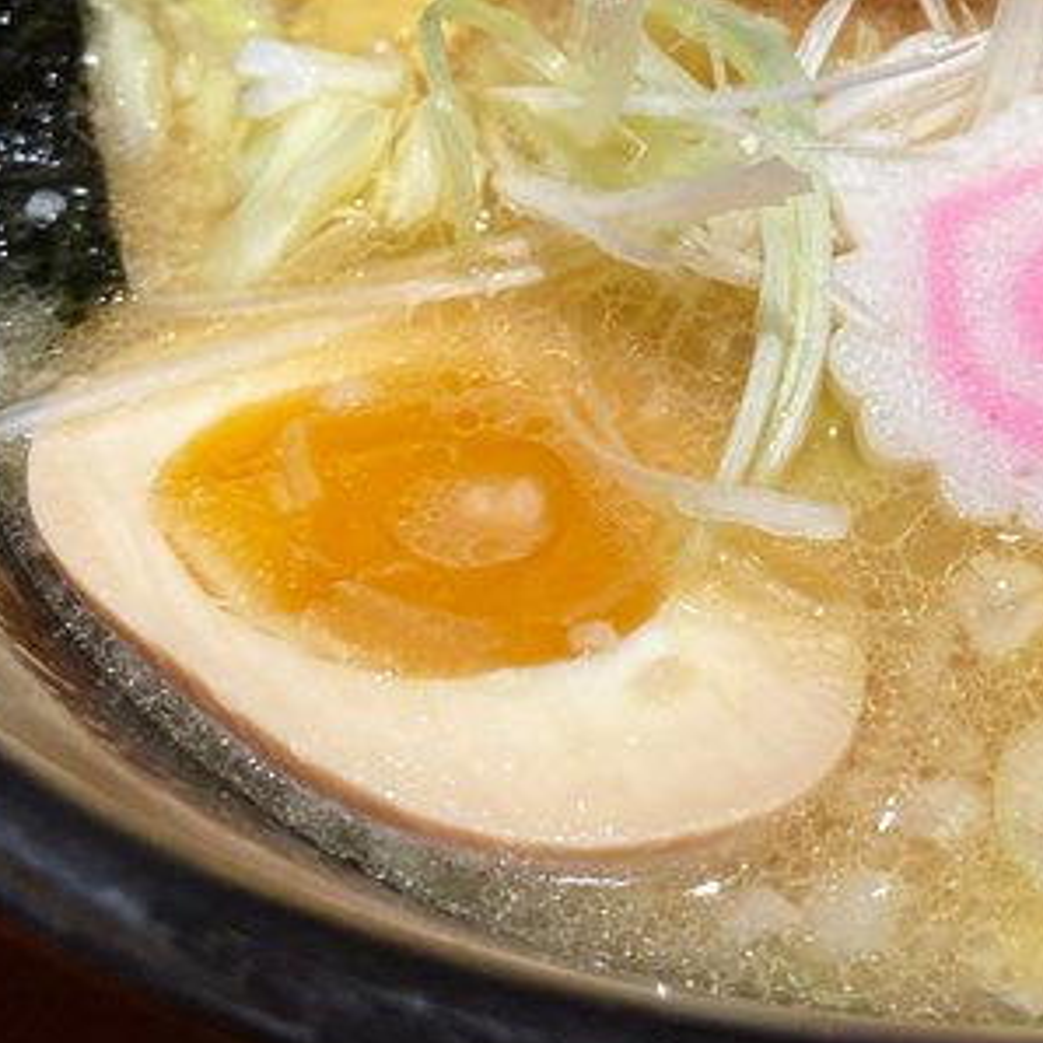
depth reading for the point at (960, 250) = 8 inches
the soft-boiled egg half at (446, 593) distance from the point at (99, 162) = 2 inches
depth reading for the soft-boiled egg half at (446, 593) = 7 inches
the point at (99, 162) z distance from camera = 9 inches
the point at (1027, 645) distance from viewpoint = 7 inches
the point at (484, 355) depth value = 8 inches
the point at (960, 250)–the point at (1027, 645) distance = 1 inch
